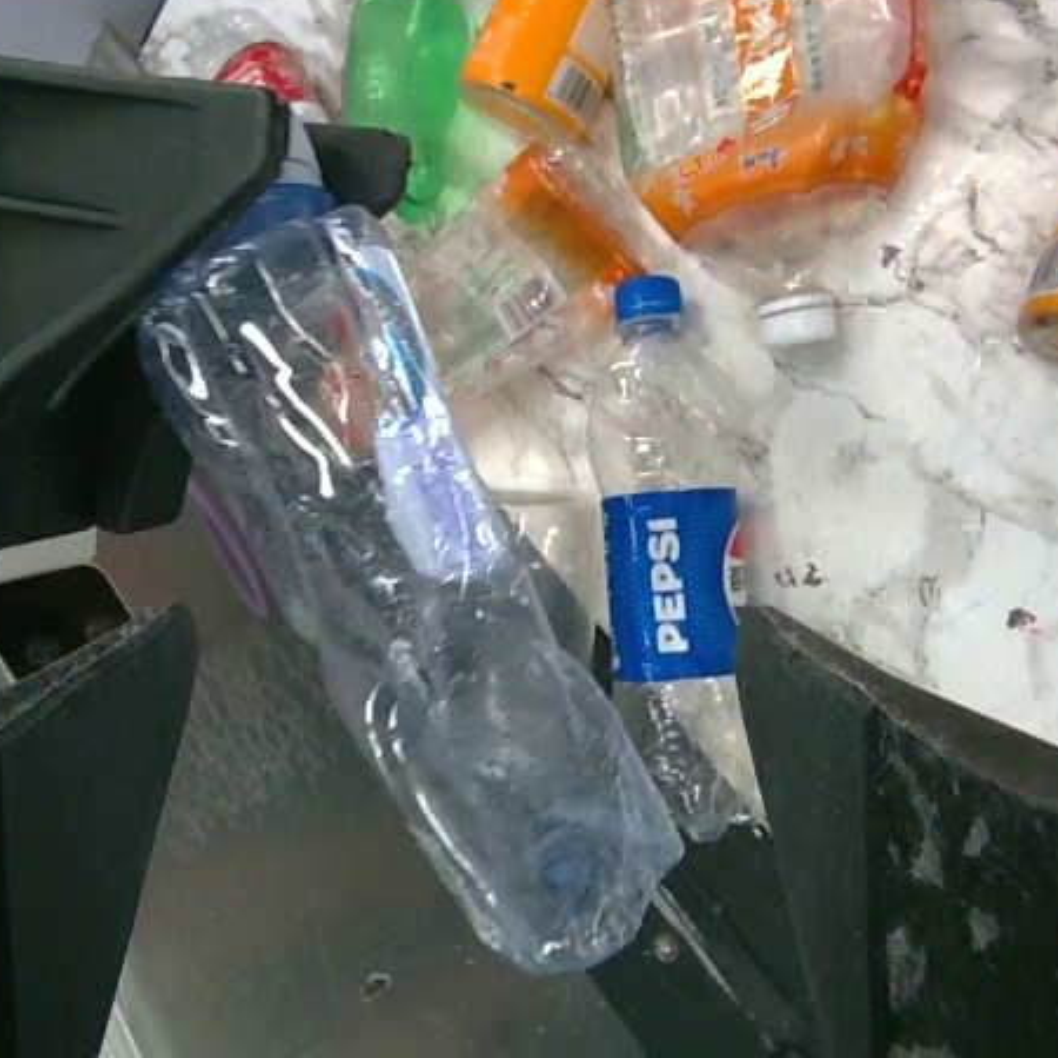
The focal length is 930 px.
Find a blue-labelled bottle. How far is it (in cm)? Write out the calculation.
Pixel: (661, 417)
Endpoints: (648, 276), (699, 838)
Apparent size = √((699 − 648)² + (838 − 276)²) = 564 px
Actual size ≈ 23.8 cm
Distance = focal length × actual size / apparent size = 930 × 23.8 / 564 = 39.2 cm
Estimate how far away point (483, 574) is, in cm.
15.7
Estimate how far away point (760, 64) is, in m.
0.359
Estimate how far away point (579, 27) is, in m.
0.397
